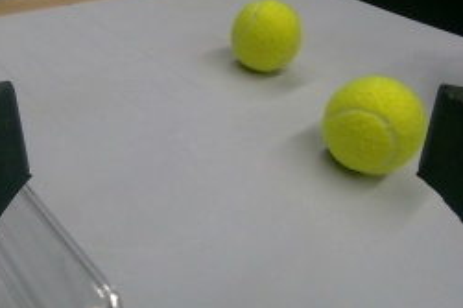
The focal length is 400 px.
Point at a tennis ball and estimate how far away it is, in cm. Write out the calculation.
Location: (375, 124)
Edges: (338, 160), (409, 89)
Size in the image = √((409 - 338)² + (160 - 89)²) = 100 px
Actual size ≈ 6.4 cm
Depth = focal length × actual size / size in the image = 400 × 6.4 / 100 = 25.6 cm
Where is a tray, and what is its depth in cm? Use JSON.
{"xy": [32, 294], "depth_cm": 17.8}
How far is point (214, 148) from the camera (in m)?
0.281
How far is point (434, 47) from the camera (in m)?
0.502
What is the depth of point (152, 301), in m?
0.183
